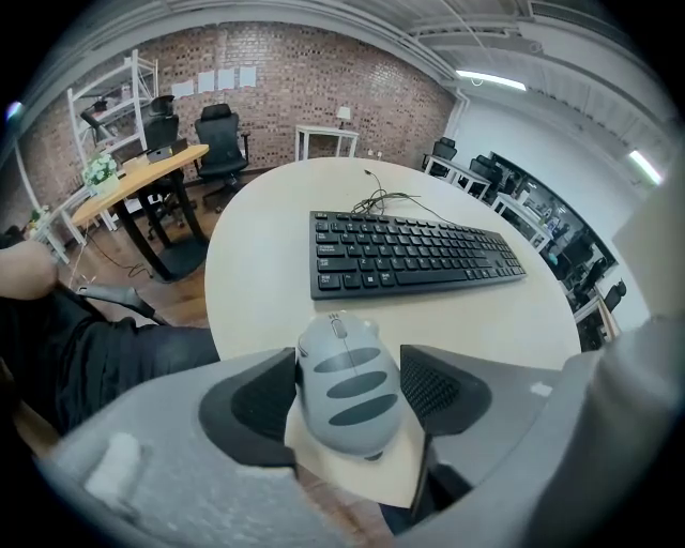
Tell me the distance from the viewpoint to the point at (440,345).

13.8 centimeters.

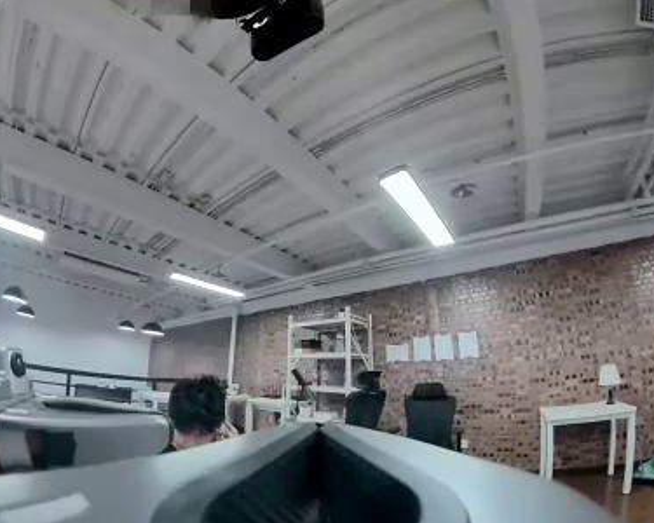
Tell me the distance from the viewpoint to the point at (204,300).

504.9 centimeters.

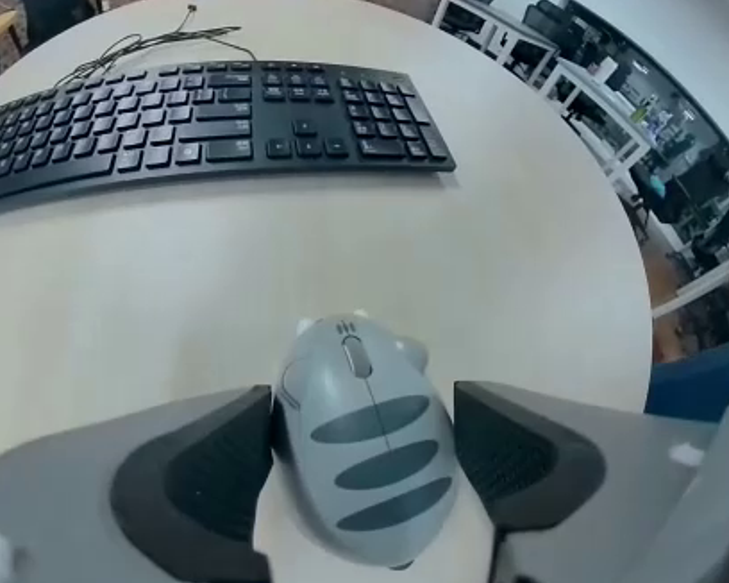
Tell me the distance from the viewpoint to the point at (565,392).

16.1 centimeters.

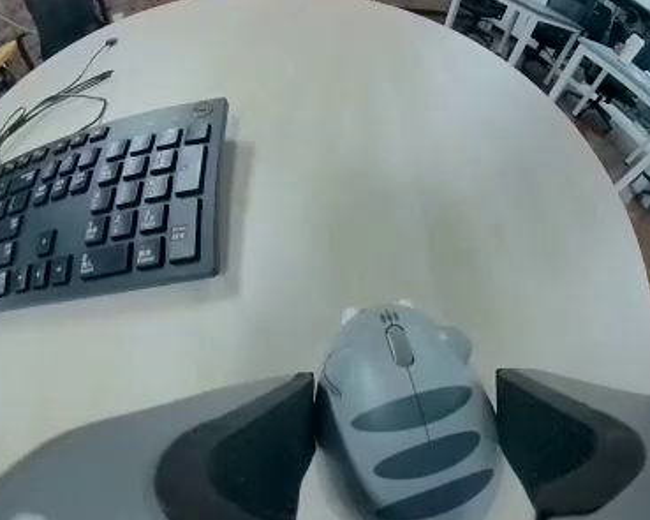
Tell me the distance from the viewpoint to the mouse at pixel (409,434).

6.7 centimeters.

